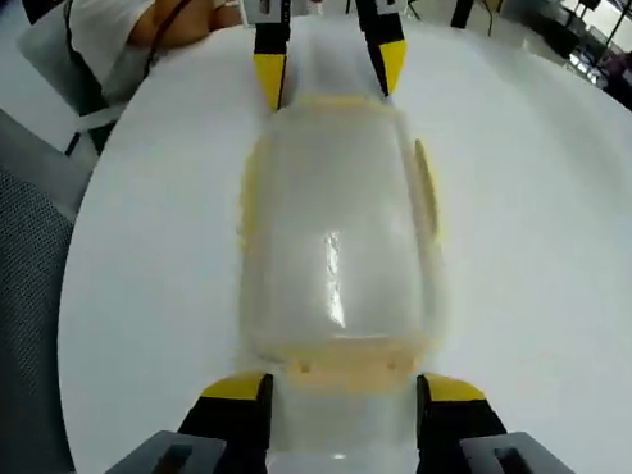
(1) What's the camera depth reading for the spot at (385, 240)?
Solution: 143 mm
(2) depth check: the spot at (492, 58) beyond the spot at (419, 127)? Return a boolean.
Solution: True
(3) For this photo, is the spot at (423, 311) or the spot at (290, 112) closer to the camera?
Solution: The spot at (423, 311)
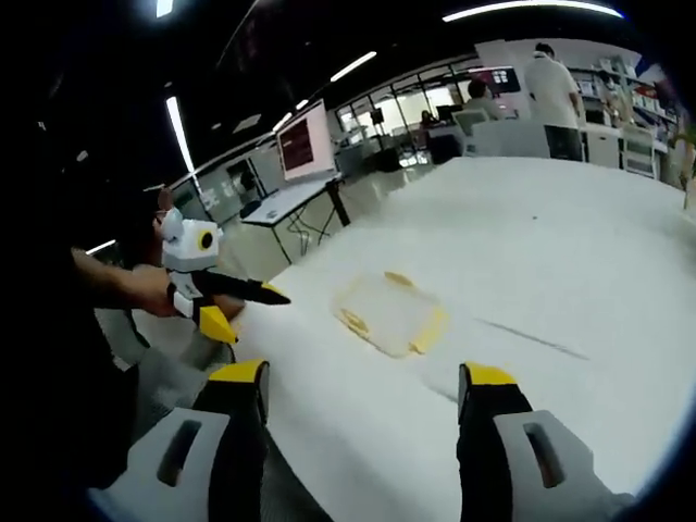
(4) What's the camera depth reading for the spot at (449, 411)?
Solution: 183 mm
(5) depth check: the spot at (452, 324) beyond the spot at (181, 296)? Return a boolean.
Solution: True
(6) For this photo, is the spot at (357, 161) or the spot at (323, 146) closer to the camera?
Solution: The spot at (323, 146)
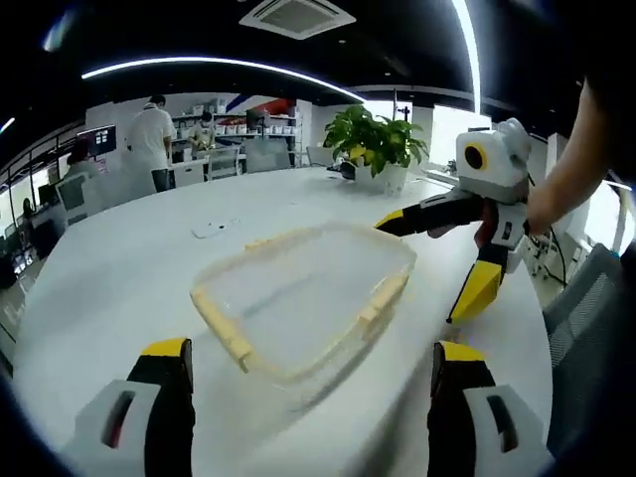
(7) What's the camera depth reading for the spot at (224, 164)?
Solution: 2725 mm
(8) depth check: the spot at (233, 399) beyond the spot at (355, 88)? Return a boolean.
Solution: False
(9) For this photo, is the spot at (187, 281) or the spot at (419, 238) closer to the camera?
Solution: The spot at (187, 281)
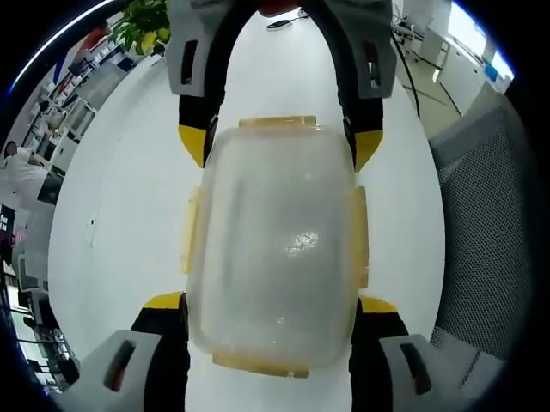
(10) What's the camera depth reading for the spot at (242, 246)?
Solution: 135 mm
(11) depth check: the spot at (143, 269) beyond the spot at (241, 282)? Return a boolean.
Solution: True
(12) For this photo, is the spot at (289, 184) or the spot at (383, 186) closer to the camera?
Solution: The spot at (289, 184)
